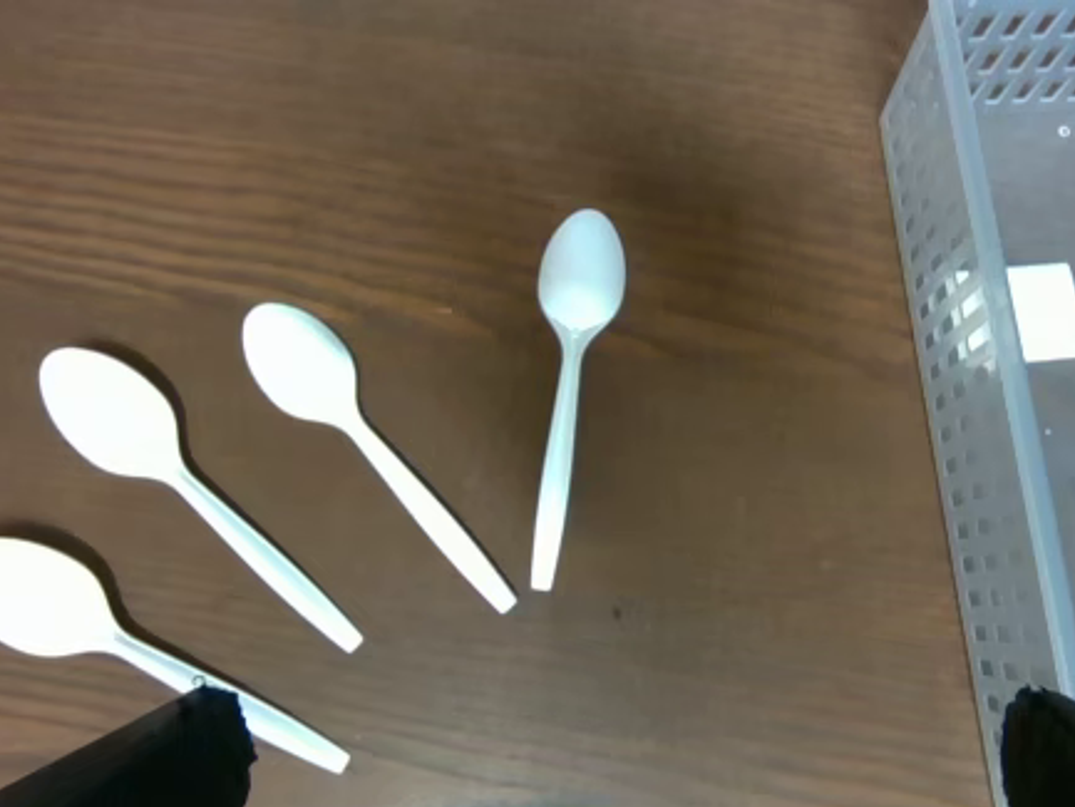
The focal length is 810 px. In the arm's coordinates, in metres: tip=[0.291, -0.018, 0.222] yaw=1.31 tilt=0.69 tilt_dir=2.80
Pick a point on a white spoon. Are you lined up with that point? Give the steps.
White spoon: at (110, 410)
Going straight down, the gripper lands at: (573, 667)
Offset right in the picture ≈ -0.190 m
Offset up in the picture ≈ 0.098 m
Picture right, in the arm's axes = (cos(yaw), sin(yaw)) = (cos(1.31), sin(1.31)) = (0.258, 0.966)
Picture up, in the arm's axes = (-sin(yaw), cos(yaw)) = (-0.966, 0.258)
Move = offset right × picture right + offset up × picture up = -0.190 × (0.258, 0.966) + 0.098 × (-0.966, 0.258) = (-0.144, -0.158) m
Goal = tip + move = (0.291, -0.018) + (-0.144, -0.158) = (0.147, -0.176) m
Length of the move = √((-0.144)² + (-0.158)²) = 0.214 m
Lined up (within 0.02 m)? 0.214 ≥ 0.02, so no
